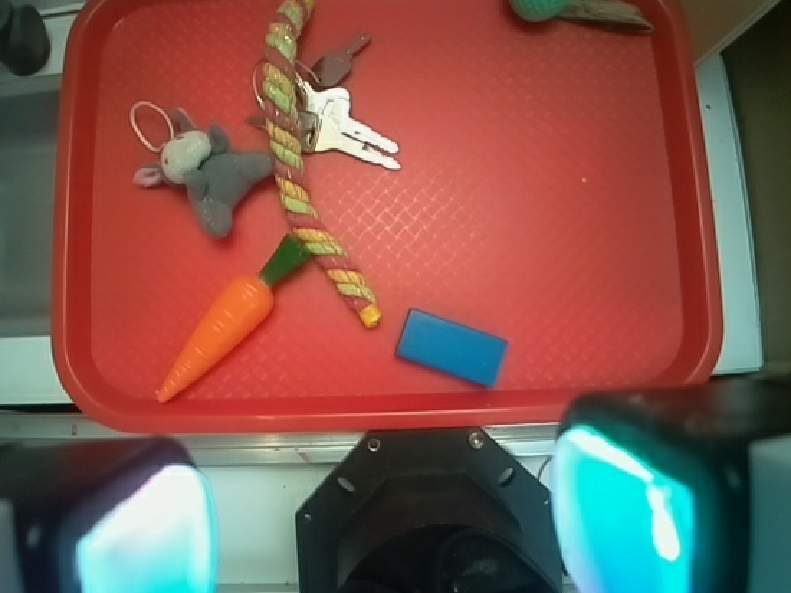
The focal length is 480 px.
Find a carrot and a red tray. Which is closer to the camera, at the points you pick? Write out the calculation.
Carrot: at (220, 326), depth ≈ 27.1 cm
Red tray: at (642, 233), depth ≈ 30.4 cm
Comparison: 27.1 < 30.4
Closer: carrot
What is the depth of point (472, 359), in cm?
28.2
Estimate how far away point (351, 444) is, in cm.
28.7
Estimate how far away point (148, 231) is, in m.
0.301
